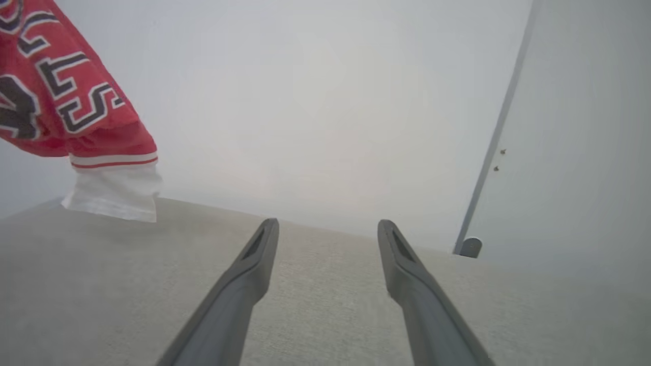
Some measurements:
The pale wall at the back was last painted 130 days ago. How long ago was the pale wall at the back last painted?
130 days ago
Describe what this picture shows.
Two dark gripper fingers point across a grey floor towards a pale wall, with a red jersey with lettering and a white edge hanging into view at the upper left.
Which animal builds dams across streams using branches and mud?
Beavers build dams across streams using branches and mud.
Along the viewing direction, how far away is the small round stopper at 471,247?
0.625m.
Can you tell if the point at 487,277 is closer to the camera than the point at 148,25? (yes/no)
Yes.
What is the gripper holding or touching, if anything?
Nothing
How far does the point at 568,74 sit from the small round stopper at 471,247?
0.403m.
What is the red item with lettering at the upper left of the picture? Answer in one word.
Jersey
